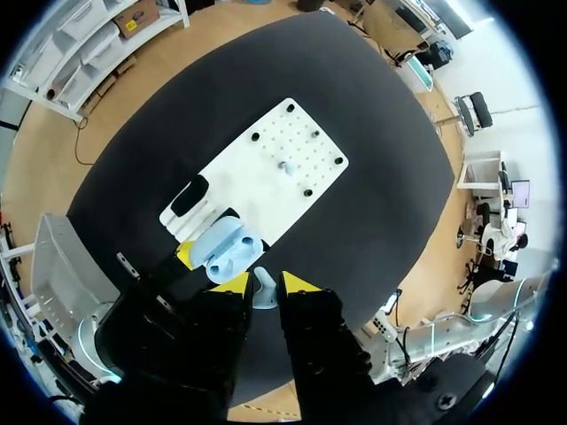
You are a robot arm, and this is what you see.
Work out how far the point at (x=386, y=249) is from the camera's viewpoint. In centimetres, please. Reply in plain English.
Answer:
The depth is 34.4 centimetres.
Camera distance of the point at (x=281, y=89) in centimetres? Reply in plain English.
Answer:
Close to 28.7 centimetres.
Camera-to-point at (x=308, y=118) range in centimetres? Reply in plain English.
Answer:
It's roughly 29.1 centimetres from the lens.
